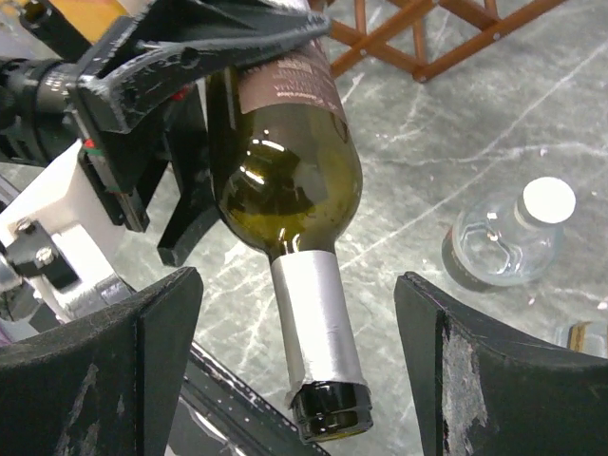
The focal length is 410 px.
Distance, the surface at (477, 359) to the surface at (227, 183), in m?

0.14 m.

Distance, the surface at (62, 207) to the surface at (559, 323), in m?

0.50 m.

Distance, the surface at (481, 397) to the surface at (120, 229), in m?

0.19 m.

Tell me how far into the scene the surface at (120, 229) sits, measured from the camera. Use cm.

21 cm.

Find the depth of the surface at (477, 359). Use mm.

73 mm.

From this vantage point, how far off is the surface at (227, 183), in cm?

19 cm.

